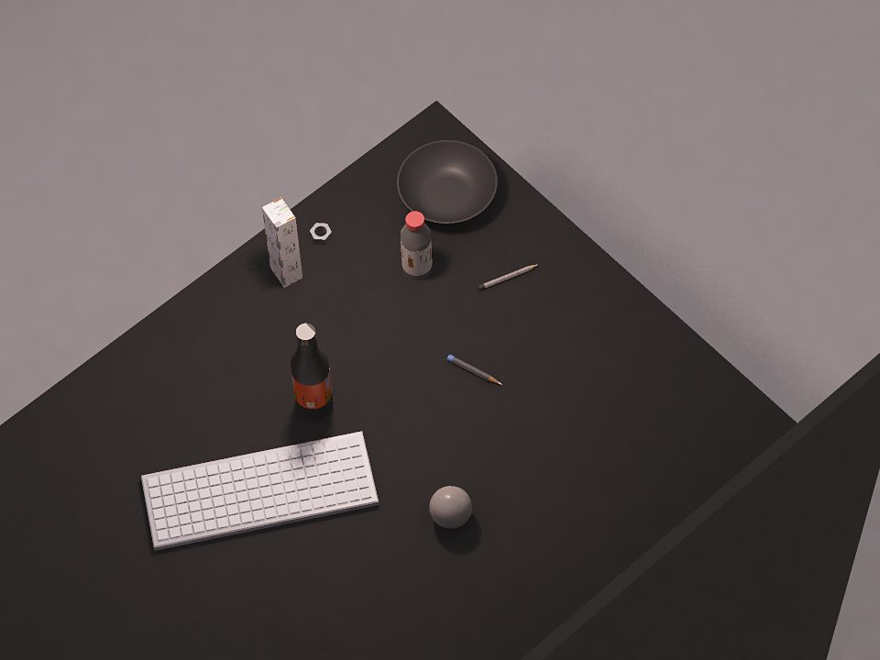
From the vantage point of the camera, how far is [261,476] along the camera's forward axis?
4.078 m

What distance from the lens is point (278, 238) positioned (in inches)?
163.11

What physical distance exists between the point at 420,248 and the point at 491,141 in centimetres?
133.6

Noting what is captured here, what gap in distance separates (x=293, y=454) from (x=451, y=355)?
311mm

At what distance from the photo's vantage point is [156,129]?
5.525 meters

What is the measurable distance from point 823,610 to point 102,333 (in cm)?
167.2

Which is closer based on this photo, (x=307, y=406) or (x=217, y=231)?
(x=307, y=406)

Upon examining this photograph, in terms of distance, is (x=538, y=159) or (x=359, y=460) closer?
(x=359, y=460)

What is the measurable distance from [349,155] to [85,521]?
5.300 feet

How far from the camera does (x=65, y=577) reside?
401.0 cm

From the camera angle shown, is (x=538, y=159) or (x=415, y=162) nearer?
(x=415, y=162)

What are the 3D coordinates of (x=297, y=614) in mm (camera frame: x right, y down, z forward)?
(-219, 438, 3971)

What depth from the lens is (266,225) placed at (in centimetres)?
416.7

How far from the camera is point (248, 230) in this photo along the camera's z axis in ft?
17.682

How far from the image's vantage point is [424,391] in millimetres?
4167

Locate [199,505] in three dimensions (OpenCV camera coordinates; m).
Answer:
(-0.378, 0.276, 4.050)

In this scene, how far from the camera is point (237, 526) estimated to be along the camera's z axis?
403.4 cm

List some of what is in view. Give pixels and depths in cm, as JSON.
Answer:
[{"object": "keyboard", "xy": [258, 490], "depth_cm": 406.5}, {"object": "pencil", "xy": [471, 368], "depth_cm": 417.6}]
